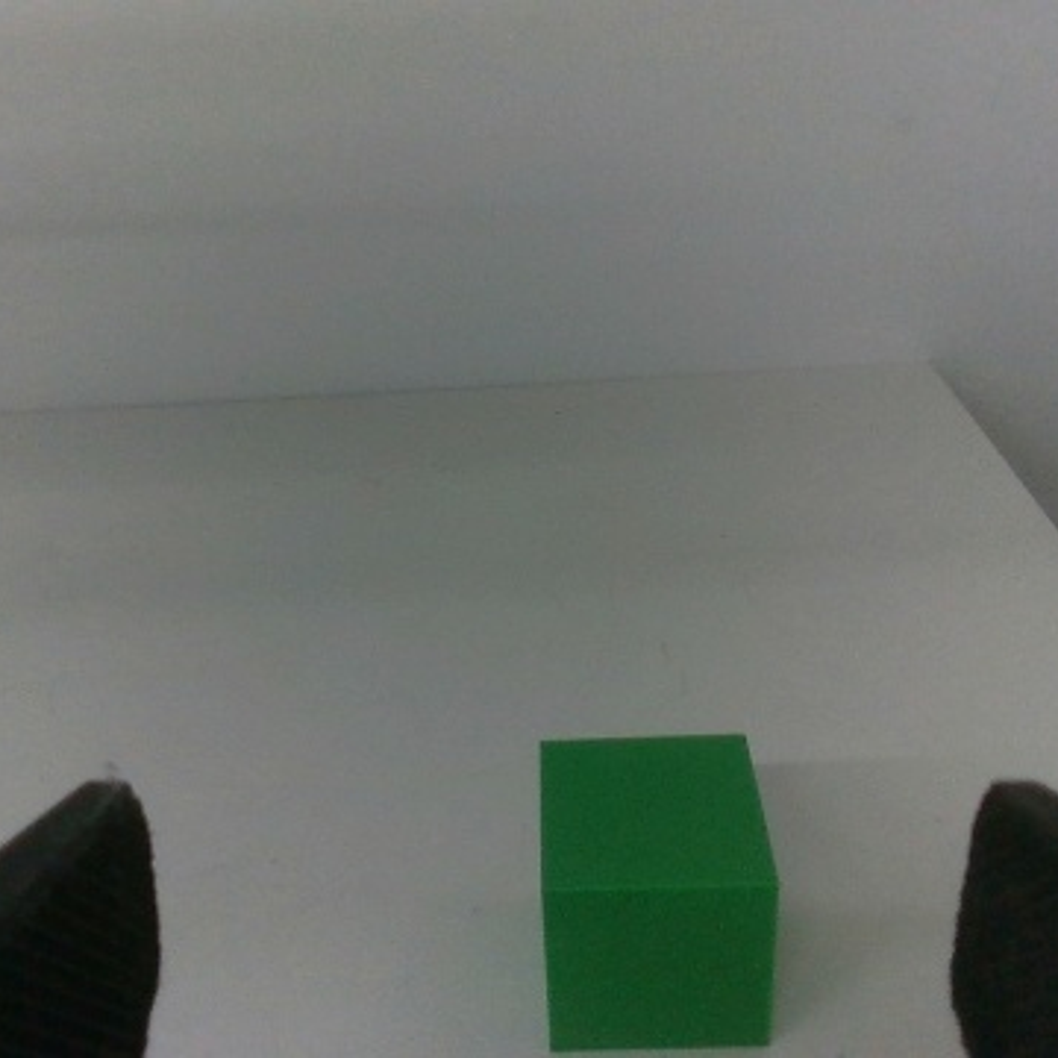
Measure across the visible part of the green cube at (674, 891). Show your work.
Actual size ≈ 5.0 cm
Edges: (545, 895), (777, 889)
Size in the image = √((777 − 545)² + (895 − 889)²) = 232 px
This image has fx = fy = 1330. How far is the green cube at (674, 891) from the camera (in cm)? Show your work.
Distance from the camera = focal length × actual size / size in the image = 1330 × 5.0 / 232 = 28.7 cm
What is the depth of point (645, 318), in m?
0.64
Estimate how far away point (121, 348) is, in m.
0.64
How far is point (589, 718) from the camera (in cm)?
42.9
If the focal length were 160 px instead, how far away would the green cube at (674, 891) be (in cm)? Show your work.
Distance from the camera = focal length × actual size / size in the image = 160 × 5.0 / 232 = 3.4 cm
